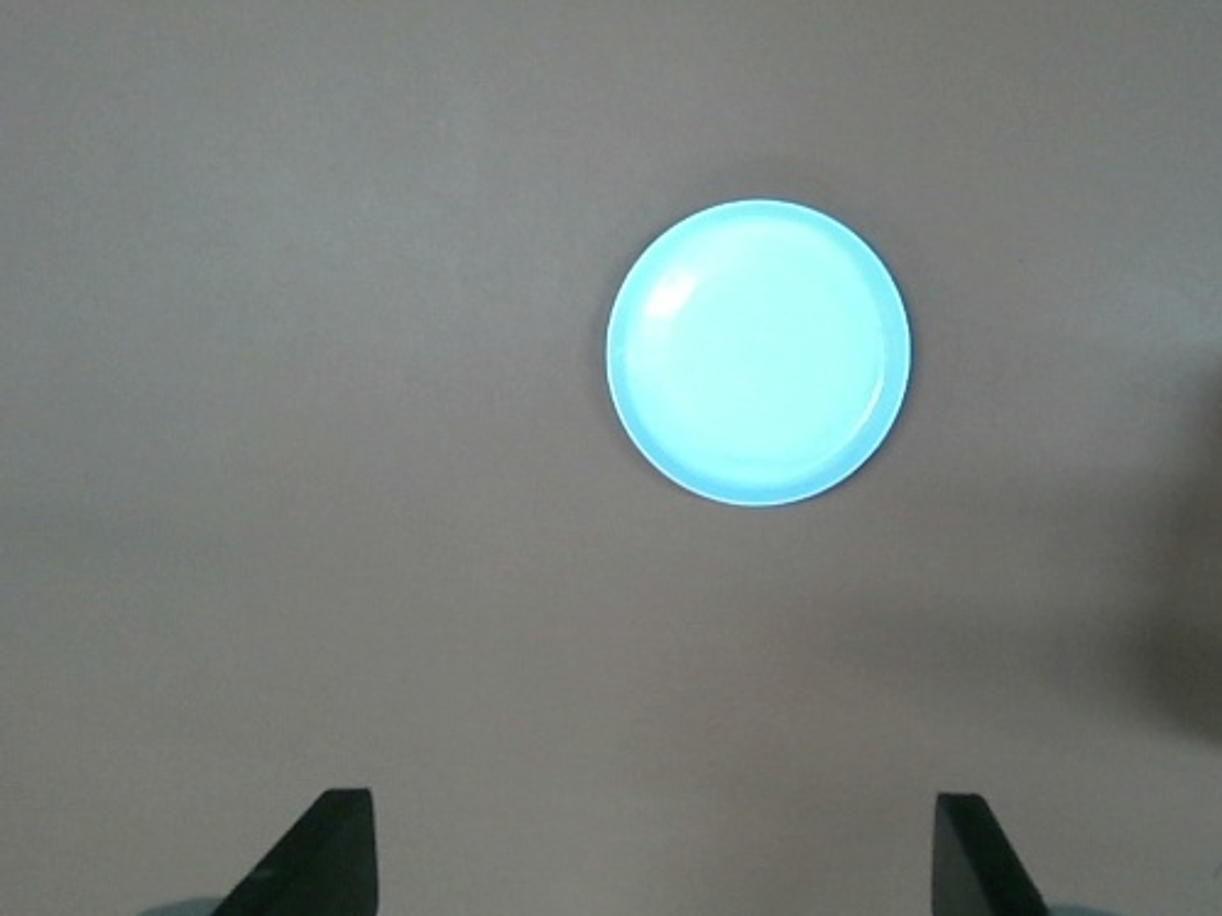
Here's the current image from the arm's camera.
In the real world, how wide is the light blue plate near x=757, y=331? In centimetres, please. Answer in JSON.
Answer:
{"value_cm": 18.5}
